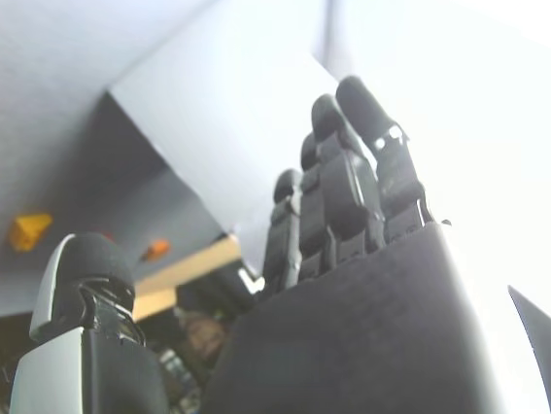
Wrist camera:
[request] camera to the spot at (x=42, y=31) distance pls
(in millimetres) Roughly is fine.
[reply] 214
[request] Tell me how far it is between the spot at (x=227, y=173) and the spot at (x=71, y=64). (in millimetres) Roughly is fine.
[reply] 136
[request] What's nearer the camera in this picture, the spot at (x=345, y=2) or the spot at (x=71, y=64)?
[reply] spot at (x=71, y=64)
[request] how far is it the spot at (x=345, y=2) to the spot at (x=249, y=220)
(in millimetres) Roughly is fine.
[reply] 309
[request] What's the camera depth reading for the spot at (x=63, y=123) (millimetres)? Roughly is fine.
[reply] 280
[request] Estimate depth: the spot at (x=227, y=173). (in millimetres) Roughly is fine.
[reply] 251
[request] How far is the spot at (x=266, y=76) from me, looking through this camera (millimetres)? Roughly is fine.
[reply] 262
[request] What's the camera depth reading for the spot at (x=249, y=220) (millimetres)? Roughly is fine.
[reply] 244
